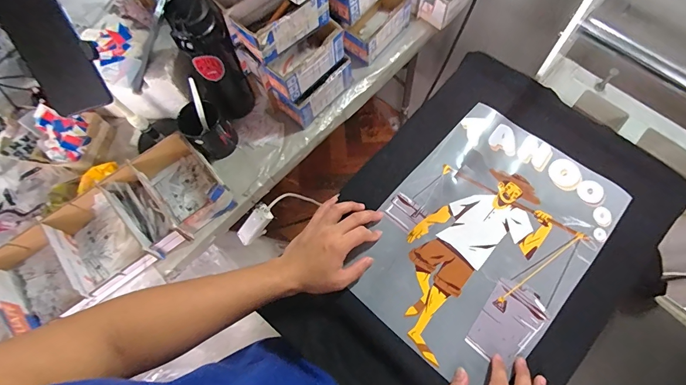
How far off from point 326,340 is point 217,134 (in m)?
0.440

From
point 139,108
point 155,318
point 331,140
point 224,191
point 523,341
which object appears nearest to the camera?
point 155,318

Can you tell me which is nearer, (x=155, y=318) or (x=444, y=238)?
(x=155, y=318)

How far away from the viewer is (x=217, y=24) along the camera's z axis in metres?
0.600

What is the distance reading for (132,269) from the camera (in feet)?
2.134

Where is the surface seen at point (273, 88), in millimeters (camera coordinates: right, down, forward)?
(-138, -207, 732)

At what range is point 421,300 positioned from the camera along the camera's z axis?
1.661 feet

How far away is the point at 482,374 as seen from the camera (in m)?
0.465

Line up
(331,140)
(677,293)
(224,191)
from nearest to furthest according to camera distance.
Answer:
(224,191) < (677,293) < (331,140)

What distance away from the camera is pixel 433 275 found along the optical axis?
0.516 meters

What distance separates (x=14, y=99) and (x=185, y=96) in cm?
44.4

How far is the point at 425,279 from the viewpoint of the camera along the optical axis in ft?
1.692

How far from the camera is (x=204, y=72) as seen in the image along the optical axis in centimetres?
64.8

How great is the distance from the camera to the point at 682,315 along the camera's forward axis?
22.04 inches

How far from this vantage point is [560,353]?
0.469 m

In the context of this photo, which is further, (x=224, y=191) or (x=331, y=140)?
(x=331, y=140)

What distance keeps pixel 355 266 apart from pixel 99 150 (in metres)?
0.614

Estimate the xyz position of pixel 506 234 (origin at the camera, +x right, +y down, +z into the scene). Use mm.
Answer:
(246, 62, 529)

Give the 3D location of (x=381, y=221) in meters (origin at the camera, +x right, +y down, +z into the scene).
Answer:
(0.060, 0.044, 0.550)

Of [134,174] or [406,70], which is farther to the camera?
[406,70]

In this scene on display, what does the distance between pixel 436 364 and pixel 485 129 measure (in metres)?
0.373

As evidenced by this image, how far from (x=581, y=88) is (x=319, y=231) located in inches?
25.45

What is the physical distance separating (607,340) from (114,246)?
871 mm
